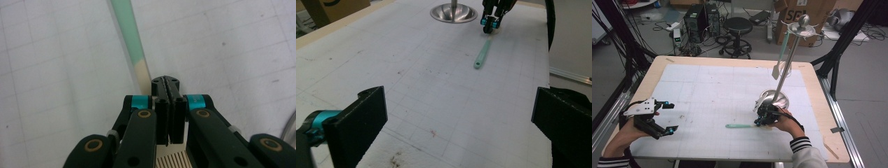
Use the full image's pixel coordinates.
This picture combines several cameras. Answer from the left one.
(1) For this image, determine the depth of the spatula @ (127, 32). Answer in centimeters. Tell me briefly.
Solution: The estimated depth of the spatula @ (127, 32) from the camera is 12.0 cm.
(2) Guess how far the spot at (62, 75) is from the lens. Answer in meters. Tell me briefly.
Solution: The range from the camera to the spot at (62, 75) is 0.123 m.
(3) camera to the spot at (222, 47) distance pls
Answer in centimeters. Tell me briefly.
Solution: The spot at (222, 47) sits 11.3 cm from the camera.
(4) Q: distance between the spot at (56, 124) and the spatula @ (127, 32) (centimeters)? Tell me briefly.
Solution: The spot at (56, 124) and the spatula @ (127, 32) sit about 9.4 cm from each other.
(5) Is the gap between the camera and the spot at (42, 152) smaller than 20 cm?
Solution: yes
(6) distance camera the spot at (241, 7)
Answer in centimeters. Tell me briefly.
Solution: Seen from the camera, the spot at (241, 7) lies at a depth of 11.4 cm.
